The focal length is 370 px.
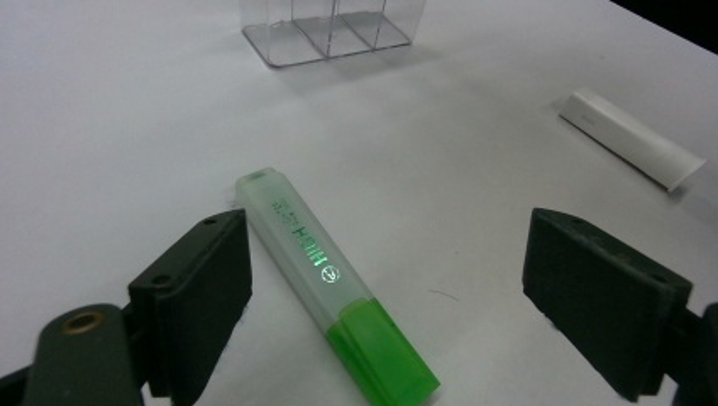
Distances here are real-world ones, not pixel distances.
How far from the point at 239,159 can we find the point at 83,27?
159 millimetres

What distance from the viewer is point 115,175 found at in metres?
0.175

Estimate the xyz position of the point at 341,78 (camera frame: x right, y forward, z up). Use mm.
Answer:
(-13, 258, 88)

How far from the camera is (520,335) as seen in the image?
16.0 cm

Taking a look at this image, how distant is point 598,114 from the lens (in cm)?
25.2

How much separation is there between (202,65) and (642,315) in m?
0.257

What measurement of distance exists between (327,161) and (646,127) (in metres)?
0.215

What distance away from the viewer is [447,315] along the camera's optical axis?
160mm

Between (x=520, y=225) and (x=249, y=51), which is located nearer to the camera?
(x=520, y=225)

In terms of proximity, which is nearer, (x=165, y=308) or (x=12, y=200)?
(x=165, y=308)

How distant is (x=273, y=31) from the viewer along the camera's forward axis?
0.749ft

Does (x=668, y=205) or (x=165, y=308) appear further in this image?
(x=668, y=205)

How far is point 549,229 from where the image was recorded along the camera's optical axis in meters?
0.088

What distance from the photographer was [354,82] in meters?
0.257

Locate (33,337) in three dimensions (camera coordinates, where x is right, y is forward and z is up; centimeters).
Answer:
(-11.3, 12.7, -4.7)

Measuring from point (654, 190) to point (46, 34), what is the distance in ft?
1.327

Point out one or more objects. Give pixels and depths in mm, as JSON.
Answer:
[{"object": "flat white bar", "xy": [632, 139], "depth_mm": 241}, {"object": "green highlighter", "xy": [327, 276], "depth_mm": 148}]

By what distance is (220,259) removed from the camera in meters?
0.080
